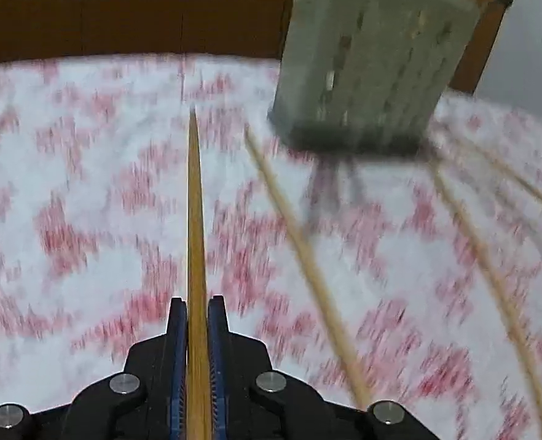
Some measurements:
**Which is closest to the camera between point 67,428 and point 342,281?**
point 67,428

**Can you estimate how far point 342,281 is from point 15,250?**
17.6 cm

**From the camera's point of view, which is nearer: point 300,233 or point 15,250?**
point 15,250

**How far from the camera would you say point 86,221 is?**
18.9 cm

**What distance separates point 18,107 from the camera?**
24.7 cm

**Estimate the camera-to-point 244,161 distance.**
25.4 cm

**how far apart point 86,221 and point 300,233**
12.1 cm

